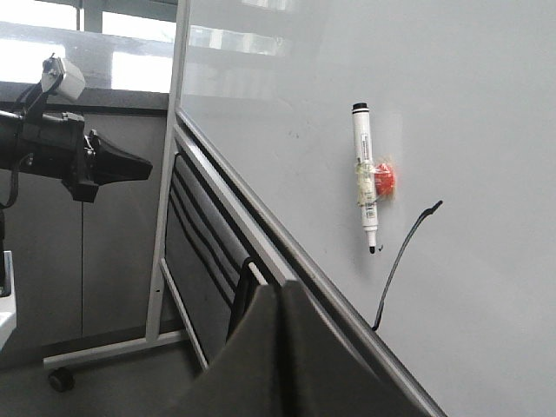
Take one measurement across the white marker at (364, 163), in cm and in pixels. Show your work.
True size ≈ 13.8 cm
Endpoints: (360, 103), (371, 252)
Size in pixels = √((371 - 360)² + (252 - 103)²) = 149 px
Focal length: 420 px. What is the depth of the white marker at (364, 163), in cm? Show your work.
Depth = focal length × true size / size in pixels = 420 × 13.8 / 149 = 38.9 cm
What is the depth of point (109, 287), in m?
1.20
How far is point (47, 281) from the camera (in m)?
1.11
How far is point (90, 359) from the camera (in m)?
1.28
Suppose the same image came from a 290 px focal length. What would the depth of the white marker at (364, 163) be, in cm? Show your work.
Depth = focal length × true size / size in pixels = 290 × 13.8 / 149 = 26.9 cm
